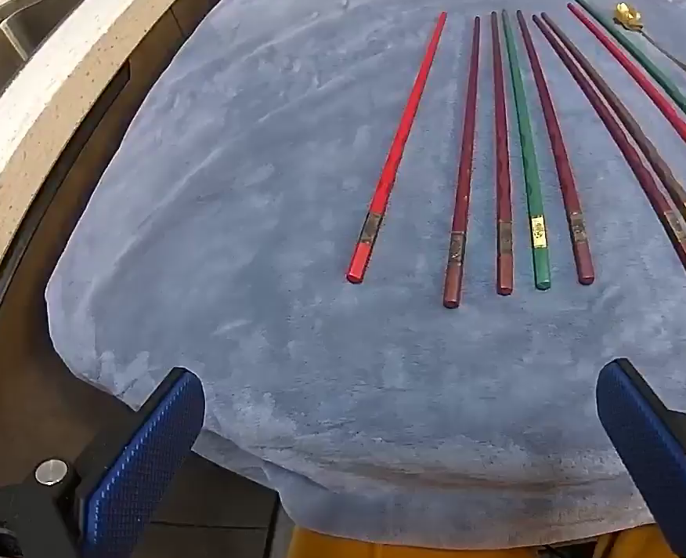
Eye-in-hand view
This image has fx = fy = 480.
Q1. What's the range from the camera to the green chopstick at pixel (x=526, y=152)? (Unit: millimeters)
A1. 253 mm

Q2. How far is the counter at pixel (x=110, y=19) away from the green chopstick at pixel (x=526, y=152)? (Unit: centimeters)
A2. 38.1 cm

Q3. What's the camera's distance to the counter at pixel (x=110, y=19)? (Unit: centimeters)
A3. 36.4 cm

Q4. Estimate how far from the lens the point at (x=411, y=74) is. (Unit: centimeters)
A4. 30.6 cm

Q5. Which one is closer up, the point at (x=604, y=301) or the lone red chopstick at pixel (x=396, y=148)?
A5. the point at (x=604, y=301)

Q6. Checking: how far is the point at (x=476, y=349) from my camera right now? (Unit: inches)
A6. 8.4 in

